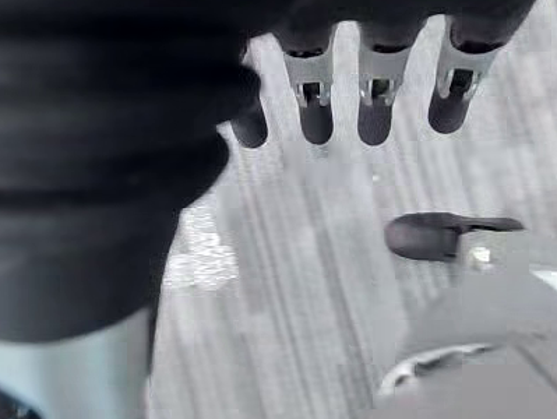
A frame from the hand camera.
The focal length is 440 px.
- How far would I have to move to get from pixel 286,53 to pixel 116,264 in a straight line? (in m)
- Somewhere around 0.089 meters.
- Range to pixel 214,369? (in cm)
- About 73.2 centimeters from the camera.
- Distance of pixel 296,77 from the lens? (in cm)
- Approximately 13.9 centimeters.
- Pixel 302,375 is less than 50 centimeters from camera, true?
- no
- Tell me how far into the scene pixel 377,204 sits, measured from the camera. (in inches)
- The depth is 23.3 inches.
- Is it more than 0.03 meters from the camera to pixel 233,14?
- yes
